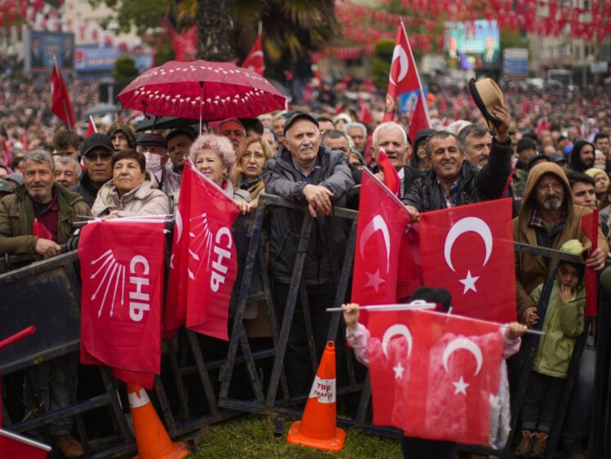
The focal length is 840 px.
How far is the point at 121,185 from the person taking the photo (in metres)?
6.18

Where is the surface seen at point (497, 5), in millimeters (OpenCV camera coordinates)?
(5272, -6165, 23465)

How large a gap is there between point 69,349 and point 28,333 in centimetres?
43

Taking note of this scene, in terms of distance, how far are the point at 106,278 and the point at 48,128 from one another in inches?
1095

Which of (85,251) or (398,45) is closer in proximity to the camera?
(85,251)

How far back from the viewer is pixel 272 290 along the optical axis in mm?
6160

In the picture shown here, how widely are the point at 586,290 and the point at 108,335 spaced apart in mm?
3077

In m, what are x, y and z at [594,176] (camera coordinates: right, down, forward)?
(3.34, -0.61, 9.88)

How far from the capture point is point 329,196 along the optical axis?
562 centimetres

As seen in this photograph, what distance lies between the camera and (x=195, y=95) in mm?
8407

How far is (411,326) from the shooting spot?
4.39m

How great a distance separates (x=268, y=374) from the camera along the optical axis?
21.7ft

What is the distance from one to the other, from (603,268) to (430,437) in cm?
170

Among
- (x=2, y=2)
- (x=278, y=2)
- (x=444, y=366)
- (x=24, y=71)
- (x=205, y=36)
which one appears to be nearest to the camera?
(x=444, y=366)

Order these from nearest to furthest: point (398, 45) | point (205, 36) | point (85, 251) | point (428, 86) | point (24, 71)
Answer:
point (85, 251), point (398, 45), point (205, 36), point (428, 86), point (24, 71)

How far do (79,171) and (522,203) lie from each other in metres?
4.69

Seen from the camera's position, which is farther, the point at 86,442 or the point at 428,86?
the point at 428,86

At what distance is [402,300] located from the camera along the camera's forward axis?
19.1 ft

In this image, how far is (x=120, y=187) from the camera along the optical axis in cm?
620

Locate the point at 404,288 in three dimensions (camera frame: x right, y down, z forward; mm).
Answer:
(671, 403, 5763)

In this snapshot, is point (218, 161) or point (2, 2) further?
point (2, 2)

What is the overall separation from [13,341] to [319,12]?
40.0 ft

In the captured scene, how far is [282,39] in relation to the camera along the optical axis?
1812 centimetres
